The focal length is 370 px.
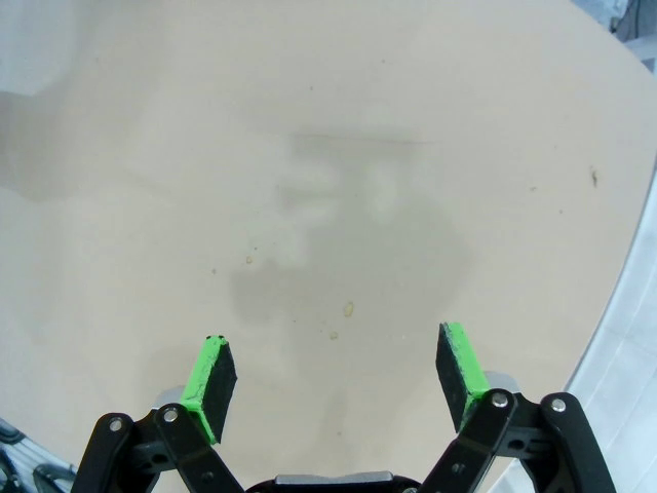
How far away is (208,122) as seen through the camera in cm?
23.1

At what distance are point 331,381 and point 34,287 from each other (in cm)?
26.5

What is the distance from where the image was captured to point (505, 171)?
0.816 ft

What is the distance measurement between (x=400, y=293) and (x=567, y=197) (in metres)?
0.159

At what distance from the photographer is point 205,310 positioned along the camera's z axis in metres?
0.259

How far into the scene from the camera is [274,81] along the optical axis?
8.98 inches

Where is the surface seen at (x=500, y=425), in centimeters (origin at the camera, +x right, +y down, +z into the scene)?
(4.1, 4.2, 7.7)

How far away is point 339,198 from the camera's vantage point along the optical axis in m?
0.248

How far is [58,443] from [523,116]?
531mm

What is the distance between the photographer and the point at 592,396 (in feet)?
1.204

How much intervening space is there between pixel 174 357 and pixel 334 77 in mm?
237

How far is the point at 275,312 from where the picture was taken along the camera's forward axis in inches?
10.33

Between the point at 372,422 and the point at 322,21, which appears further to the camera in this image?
the point at 372,422

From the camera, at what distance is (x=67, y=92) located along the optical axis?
0.216 m

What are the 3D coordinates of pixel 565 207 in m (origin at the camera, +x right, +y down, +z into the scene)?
(0.190, -0.037, 0.257)

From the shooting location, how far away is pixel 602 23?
22.2 centimetres

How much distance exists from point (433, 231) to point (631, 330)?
1.127ft

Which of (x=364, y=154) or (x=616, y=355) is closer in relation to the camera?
(x=364, y=154)

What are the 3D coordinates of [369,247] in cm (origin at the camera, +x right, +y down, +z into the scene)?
(2.7, -0.5, 25.6)

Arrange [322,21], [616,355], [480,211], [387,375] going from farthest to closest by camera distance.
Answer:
[616,355] > [387,375] > [480,211] > [322,21]

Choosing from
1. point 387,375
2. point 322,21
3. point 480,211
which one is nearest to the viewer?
point 322,21

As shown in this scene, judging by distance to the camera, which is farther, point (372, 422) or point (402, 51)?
point (372, 422)

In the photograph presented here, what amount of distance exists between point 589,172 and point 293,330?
27.3cm
